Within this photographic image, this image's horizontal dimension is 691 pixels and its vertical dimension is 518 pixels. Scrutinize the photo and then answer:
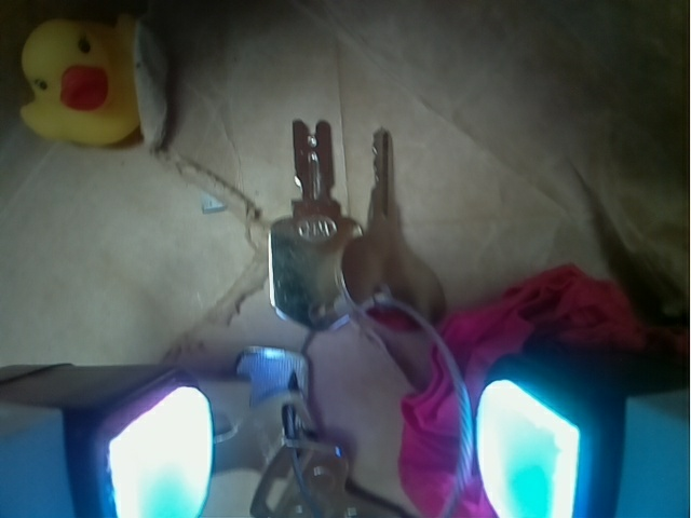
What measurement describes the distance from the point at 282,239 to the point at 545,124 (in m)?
0.070

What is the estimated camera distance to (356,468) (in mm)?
86

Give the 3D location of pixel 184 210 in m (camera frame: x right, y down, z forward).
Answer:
(-0.037, -0.014, 0.091)

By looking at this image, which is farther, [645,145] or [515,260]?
[515,260]

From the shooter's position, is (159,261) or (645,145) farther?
(159,261)

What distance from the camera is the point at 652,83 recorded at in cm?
6.0

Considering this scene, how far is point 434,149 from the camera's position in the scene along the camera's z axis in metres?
0.091

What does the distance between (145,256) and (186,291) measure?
14mm

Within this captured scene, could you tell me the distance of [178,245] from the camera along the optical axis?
0.091m

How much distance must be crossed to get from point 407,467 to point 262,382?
1.59 inches

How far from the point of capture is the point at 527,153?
0.088m

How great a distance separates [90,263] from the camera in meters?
0.090

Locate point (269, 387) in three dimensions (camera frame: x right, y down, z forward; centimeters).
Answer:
(-1.5, 3.0, 8.7)

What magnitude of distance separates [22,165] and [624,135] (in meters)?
0.150

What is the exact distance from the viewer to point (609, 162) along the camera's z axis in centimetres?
7.6

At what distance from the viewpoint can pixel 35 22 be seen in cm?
8.2

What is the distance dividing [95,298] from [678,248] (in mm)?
136

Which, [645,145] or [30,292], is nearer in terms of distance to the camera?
[645,145]

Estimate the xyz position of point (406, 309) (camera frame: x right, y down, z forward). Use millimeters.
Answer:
(19, 11, 85)

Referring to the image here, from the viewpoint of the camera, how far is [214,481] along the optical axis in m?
0.085

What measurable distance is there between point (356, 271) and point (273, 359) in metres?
0.030
